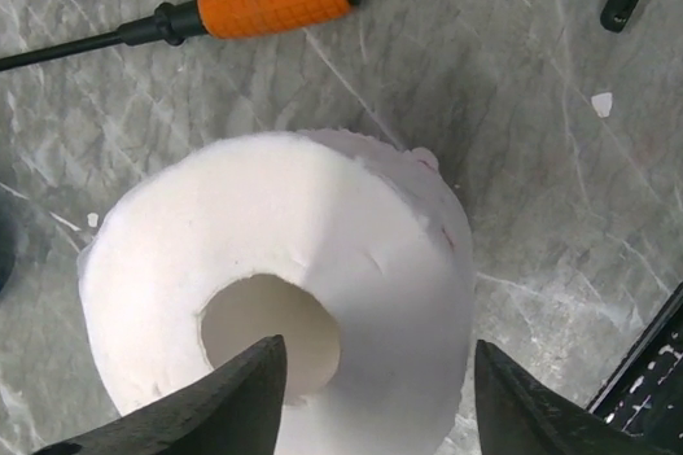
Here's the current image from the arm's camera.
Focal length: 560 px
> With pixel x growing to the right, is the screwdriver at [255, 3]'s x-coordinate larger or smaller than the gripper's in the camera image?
smaller
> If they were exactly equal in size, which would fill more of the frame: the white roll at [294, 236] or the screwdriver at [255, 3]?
the white roll
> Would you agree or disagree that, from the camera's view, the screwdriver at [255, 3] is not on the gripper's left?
disagree
